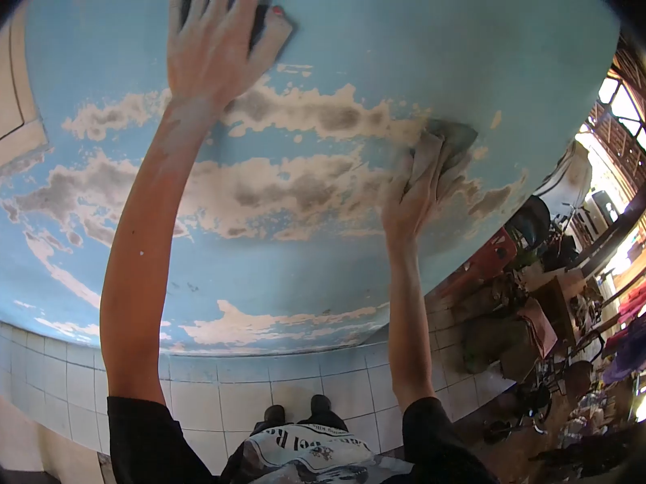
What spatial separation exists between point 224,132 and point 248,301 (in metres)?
0.470

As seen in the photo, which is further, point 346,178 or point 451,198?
point 451,198

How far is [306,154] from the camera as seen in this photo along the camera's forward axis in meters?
0.278

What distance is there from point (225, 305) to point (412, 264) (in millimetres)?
488

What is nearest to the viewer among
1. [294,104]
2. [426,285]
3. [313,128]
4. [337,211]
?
[294,104]

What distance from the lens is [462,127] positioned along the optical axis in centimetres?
26.7

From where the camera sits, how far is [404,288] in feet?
1.102

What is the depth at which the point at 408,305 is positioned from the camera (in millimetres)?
333

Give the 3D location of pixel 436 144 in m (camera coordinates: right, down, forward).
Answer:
(0.124, -0.106, 0.235)

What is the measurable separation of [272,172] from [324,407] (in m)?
1.372

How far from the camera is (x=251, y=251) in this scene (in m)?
0.434

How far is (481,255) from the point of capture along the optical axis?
1.766 m

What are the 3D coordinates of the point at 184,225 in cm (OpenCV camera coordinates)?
(-20.8, -2.6, 33.3)

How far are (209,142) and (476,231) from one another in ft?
1.915

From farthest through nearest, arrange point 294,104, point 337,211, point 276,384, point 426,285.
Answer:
point 276,384, point 426,285, point 337,211, point 294,104

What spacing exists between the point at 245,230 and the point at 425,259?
45.6 cm

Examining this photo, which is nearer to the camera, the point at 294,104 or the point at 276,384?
the point at 294,104

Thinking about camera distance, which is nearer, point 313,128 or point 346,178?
point 313,128

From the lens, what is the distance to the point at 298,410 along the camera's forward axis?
1164mm

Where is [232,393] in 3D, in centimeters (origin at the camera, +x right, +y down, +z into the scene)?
(-50.5, 85.6, 114.3)

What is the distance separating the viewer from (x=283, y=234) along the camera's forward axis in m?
0.401

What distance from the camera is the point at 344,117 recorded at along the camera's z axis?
0.802 feet

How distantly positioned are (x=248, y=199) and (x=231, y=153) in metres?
0.081
